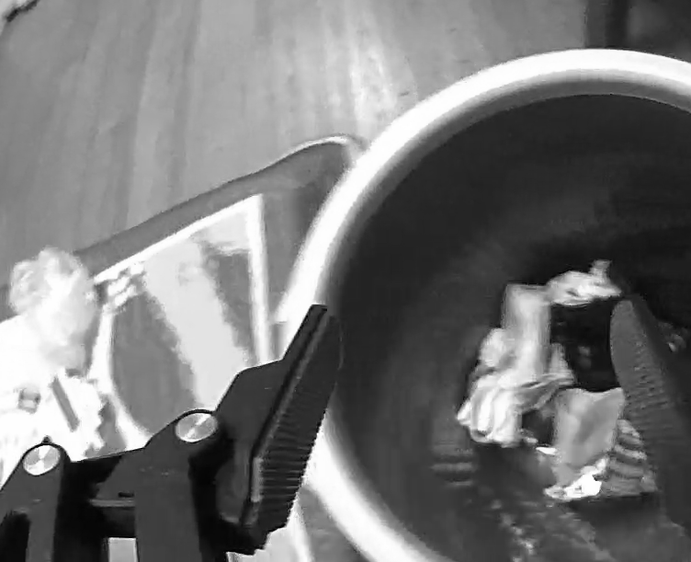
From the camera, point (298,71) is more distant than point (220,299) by 39.7 cm.
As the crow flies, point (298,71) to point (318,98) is 7.0 cm.
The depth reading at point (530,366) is 38.5 cm.
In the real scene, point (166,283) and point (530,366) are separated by 25.6 cm, point to point.
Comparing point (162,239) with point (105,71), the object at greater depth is point (105,71).
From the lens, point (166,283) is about 36.7 cm away.
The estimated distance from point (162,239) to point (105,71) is 83.1 cm.
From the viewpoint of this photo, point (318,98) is 69.8 cm away.
